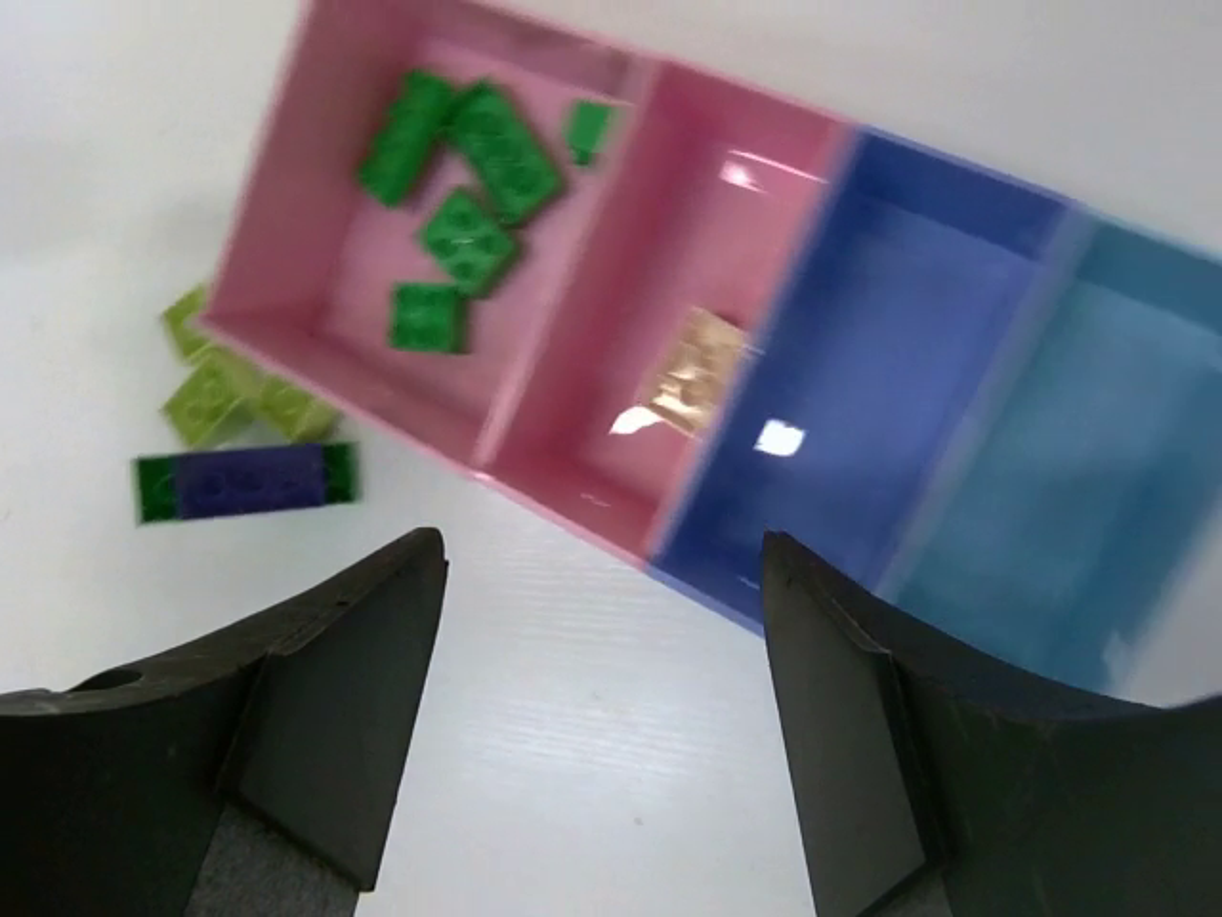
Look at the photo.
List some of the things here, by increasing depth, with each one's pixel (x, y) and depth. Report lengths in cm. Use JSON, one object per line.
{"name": "blue plastic bin", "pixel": [1053, 553], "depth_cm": 29.1}
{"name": "blue plastic bin", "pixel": [911, 279], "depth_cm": 30.2}
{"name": "green toy block", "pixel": [589, 123], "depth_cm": 30.6}
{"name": "pink plastic bin", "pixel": [688, 188], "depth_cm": 32.3}
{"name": "green toy block", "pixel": [472, 247], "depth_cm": 33.7}
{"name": "green toy block", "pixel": [518, 174], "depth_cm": 33.8}
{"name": "green toy block", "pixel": [155, 480], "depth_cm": 34.1}
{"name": "green toy block", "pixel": [401, 149], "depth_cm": 34.3}
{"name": "dark purple block", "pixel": [214, 484], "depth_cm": 34.5}
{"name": "green toy block", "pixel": [424, 316], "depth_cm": 34.5}
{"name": "green toy block", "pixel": [287, 407], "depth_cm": 37.0}
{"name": "green toy block", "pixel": [340, 459], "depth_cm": 37.8}
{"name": "green toy block", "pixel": [245, 379], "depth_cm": 38.3}
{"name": "green toy block", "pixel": [207, 411], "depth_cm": 38.6}
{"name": "green toy block", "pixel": [178, 319], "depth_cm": 38.8}

